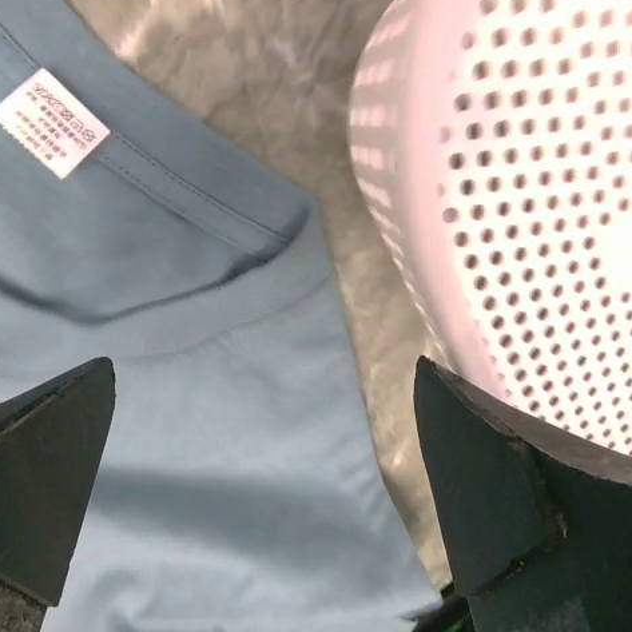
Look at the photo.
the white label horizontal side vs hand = left
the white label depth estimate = 16 cm
